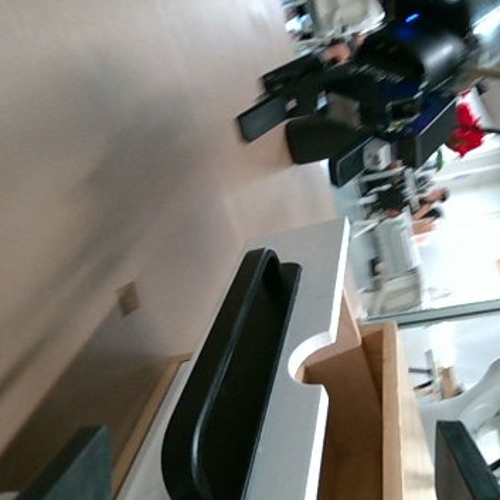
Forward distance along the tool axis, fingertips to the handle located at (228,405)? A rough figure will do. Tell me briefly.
Around 7 centimetres to go.
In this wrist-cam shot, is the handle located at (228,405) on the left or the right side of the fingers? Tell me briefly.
My answer: left.
